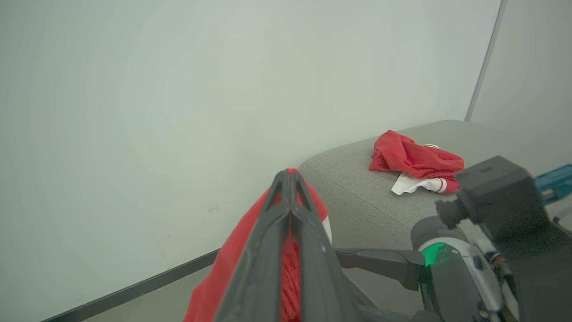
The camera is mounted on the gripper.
(1) Of the spot at (370,104) and the spot at (200,83), which is a longer way from the camera?
Solution: The spot at (370,104).
(2) depth from camera for the spot at (69,278)
(in mm) A rough figure will do.
Solution: Approx. 479 millimeters.
(3) Tell which is farther away: the spot at (381,24) or the spot at (414,163).
Solution: The spot at (381,24).
